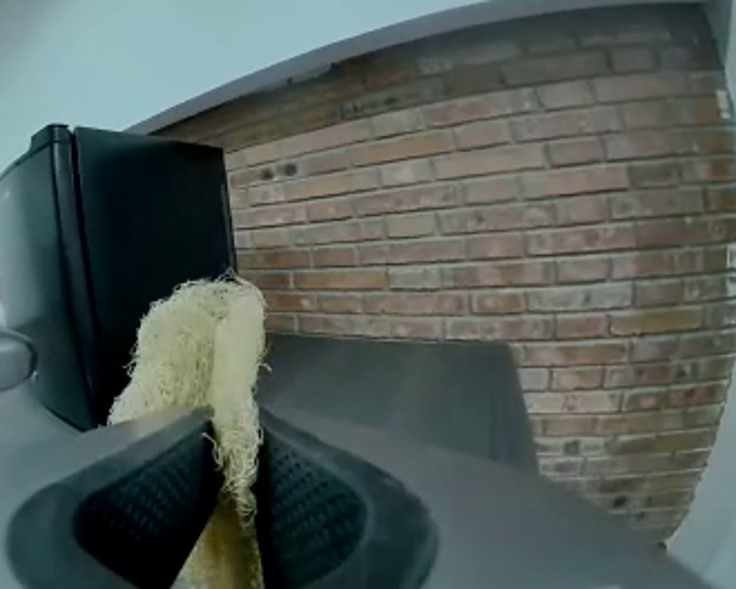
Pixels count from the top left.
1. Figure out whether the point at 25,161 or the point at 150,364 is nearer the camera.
The point at 150,364.
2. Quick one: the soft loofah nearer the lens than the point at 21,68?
Yes.
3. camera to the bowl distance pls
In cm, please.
No bowl in this image.
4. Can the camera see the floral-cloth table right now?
No.
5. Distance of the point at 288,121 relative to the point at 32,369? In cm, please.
83.5 cm.
